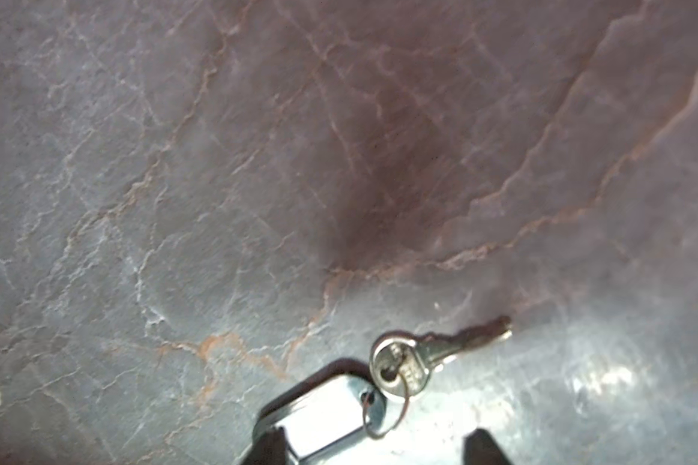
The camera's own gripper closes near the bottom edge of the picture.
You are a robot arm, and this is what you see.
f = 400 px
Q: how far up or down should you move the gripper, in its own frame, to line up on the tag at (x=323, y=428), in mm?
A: It's 21 millimeters down.
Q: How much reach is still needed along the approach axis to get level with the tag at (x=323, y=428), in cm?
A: Roughly 2.4 centimeters.
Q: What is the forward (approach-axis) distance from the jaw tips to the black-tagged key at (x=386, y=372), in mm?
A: 27 millimeters.
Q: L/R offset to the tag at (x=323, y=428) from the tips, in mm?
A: Maybe 15 millimeters left.
